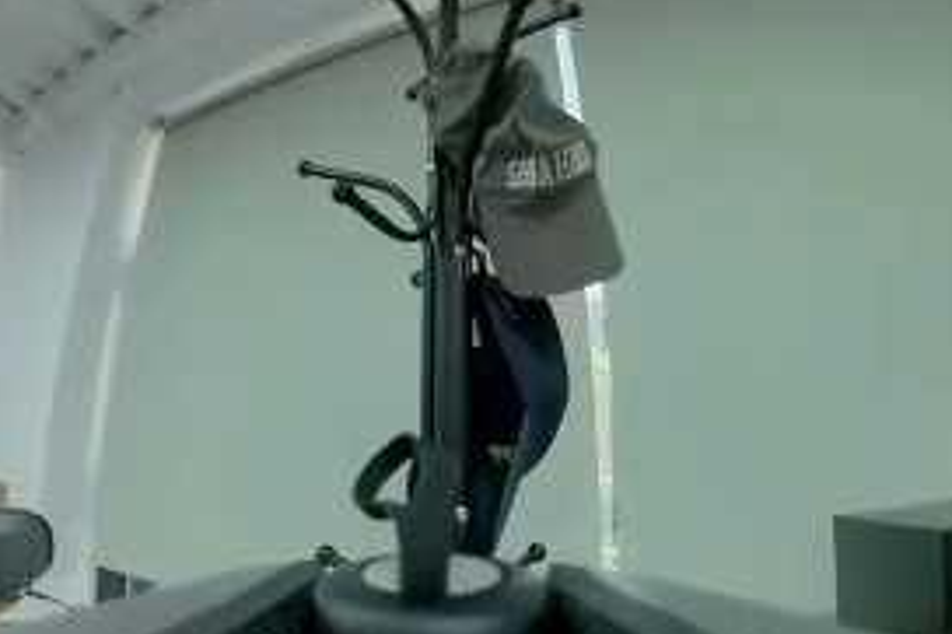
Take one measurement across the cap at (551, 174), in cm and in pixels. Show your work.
Actual span ≈ 11.4 cm
Endpoints: (473, 194), (595, 163)
Apparent span = √((595 − 473)² + (194 − 163)²) = 126 px
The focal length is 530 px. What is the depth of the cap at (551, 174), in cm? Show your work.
Depth = focal length × actual span ÷ apparent span = 530 × 11.4 ÷ 126 = 48.0 cm
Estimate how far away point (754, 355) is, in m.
1.010
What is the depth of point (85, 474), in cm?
164.0
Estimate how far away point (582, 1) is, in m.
1.419
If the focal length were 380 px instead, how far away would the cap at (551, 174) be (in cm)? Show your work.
Depth = focal length × actual span ÷ apparent span = 380 × 11.4 ÷ 126 = 34.4 cm
